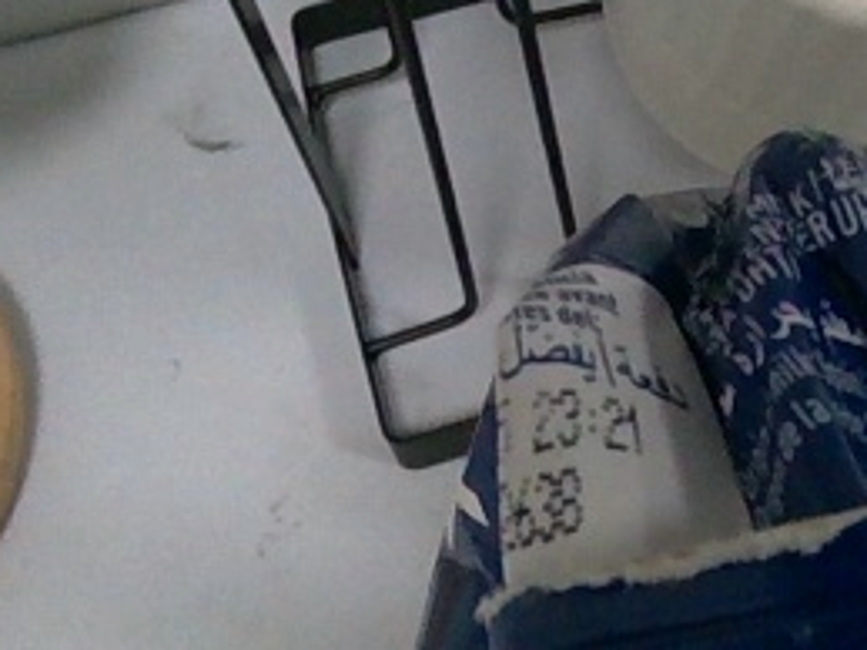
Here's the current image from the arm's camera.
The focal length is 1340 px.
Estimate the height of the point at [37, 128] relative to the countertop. Relative to the countertop, the height of the point at [37, 128] is 0.0 centimetres.
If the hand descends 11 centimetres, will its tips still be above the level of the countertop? Yep.
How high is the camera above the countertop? The camera is 26.0 centimetres above the countertop.
